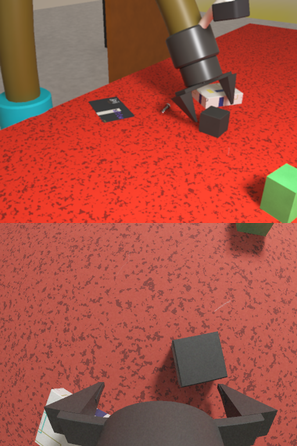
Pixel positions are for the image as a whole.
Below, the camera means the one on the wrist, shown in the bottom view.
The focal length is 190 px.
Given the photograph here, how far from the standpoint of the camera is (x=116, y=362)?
16.0 cm

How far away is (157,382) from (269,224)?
193 millimetres

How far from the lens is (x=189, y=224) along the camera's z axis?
180 millimetres

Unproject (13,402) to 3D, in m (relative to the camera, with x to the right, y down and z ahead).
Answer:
(-0.144, 0.073, 0.162)

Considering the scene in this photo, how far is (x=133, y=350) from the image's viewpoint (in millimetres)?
161

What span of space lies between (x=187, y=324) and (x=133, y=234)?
110 millimetres

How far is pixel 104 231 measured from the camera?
188 mm

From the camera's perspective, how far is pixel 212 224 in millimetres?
177

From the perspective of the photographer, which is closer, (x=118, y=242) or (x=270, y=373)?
(x=270, y=373)

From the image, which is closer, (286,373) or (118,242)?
(286,373)

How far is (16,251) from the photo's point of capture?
19.9cm

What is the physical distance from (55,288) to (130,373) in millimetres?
115

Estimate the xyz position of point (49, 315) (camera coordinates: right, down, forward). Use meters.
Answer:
(-0.099, -0.018, 0.175)

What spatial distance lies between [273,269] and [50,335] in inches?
9.20

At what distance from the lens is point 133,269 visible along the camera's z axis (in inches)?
6.87

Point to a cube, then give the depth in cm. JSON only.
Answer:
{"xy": [198, 359], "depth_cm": 12.3}

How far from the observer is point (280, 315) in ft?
0.50
